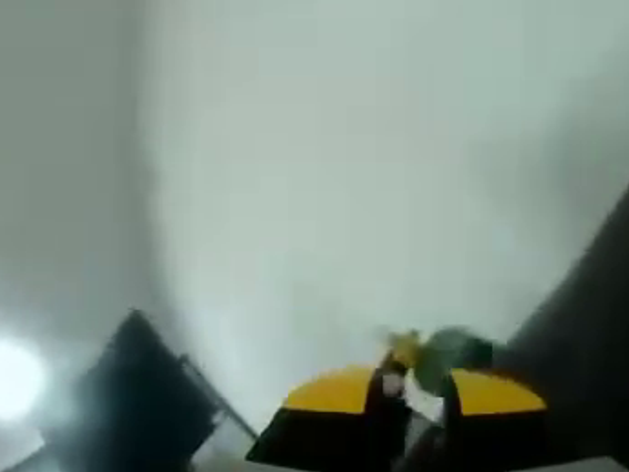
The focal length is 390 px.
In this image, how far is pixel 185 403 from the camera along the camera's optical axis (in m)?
0.864

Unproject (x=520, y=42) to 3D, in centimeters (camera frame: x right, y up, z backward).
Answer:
(27.7, 27.2, -43.2)

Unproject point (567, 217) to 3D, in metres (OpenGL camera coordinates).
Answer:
(0.383, 0.022, -0.496)

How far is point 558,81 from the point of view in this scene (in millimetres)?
418

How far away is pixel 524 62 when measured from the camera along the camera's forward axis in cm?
44.2

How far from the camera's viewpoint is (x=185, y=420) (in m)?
0.846

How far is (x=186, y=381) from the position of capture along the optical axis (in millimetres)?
891

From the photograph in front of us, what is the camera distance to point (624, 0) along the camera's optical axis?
299mm

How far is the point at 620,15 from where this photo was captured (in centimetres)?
31.3

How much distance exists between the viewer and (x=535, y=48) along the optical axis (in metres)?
0.421

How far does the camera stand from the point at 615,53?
0.343 meters
